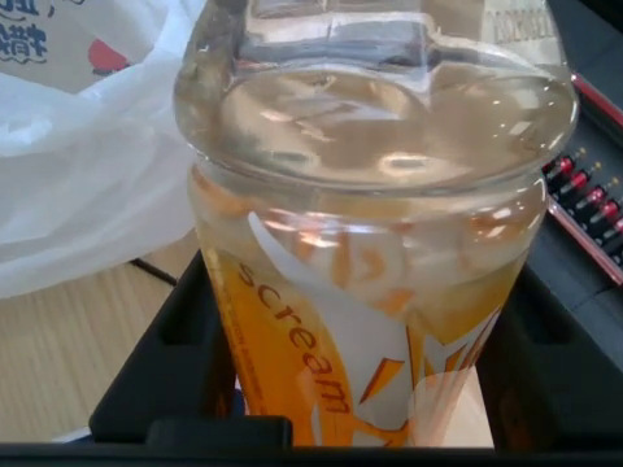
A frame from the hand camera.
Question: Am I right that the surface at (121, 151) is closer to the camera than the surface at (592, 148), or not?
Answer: yep

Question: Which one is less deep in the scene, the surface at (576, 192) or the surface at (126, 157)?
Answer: the surface at (126, 157)

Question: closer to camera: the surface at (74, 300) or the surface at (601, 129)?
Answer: the surface at (74, 300)

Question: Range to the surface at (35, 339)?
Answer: 8.1 inches

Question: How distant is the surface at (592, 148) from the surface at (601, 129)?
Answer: 3.1 inches

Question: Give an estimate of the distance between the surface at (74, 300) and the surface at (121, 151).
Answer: 5.5 inches

